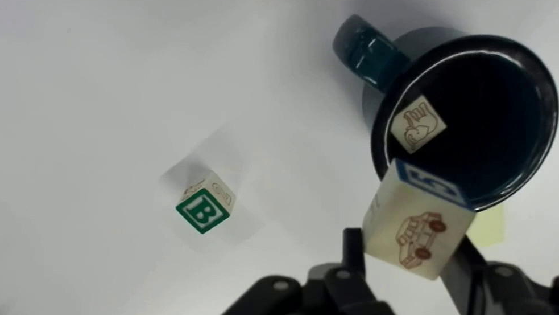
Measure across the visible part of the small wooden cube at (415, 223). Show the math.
Physical size ≈ 3.7 cm
Opposite edges: (396, 265), (438, 177)
Apparent size = √((438 - 396)² + (265 - 177)²) = 98 px
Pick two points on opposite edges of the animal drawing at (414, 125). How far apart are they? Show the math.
Physical size ≈ 2.3 cm
Opposite edges: (403, 136), (431, 112)
Apparent size = √((431 - 403)² + (136 - 112)²) = 37 px
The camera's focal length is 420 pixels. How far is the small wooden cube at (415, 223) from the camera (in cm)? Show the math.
Depth = focal length · physical size / apparent size = 420 · 3.7 / 98 = 15.9 cm
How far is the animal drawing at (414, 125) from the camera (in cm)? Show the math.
Depth = focal length · physical size / apparent size = 420 · 2.3 / 37 = 26.1 cm
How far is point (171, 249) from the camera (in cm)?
37.1
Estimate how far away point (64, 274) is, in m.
0.379
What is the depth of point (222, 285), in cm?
39.3
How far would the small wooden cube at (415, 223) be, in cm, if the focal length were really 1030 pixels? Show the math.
Depth = focal length · physical size / apparent size = 1030 · 3.7 / 98 = 38.9 cm
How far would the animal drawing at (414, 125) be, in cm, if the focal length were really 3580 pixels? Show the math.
Depth = focal length · physical size / apparent size = 3580 · 2.3 / 37 = 222.5 cm
